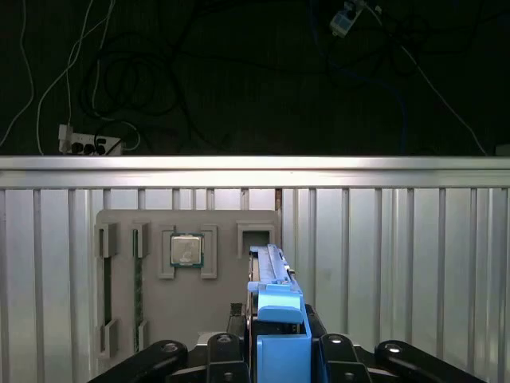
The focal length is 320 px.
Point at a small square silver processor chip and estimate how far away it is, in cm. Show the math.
Position in the image: (186, 245)
Opposite edges: (170, 250), (202, 250)
Span in the image = 202 - 170 = 32 px
Real span ≈ 3.4 cm
Distance from the camera = focal length * real span / span in the image = 320 * 3.4 / 32 = 34.0 cm
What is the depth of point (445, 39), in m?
1.23
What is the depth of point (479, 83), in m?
1.24
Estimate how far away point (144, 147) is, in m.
1.19
